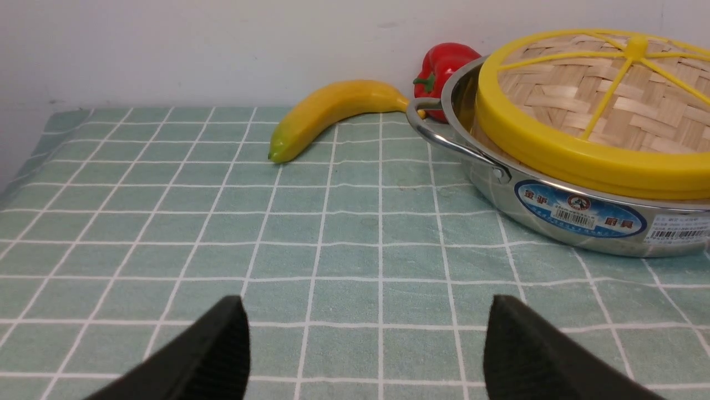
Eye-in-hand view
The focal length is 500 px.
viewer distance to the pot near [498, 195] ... 14.6in
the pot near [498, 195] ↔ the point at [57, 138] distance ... 17.3in
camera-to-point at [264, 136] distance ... 20.0in
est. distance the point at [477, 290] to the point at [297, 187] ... 7.2in
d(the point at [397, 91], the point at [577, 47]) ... 7.5in
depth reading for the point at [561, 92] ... 15.4in
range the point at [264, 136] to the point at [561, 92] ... 10.9in
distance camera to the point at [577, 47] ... 16.0in
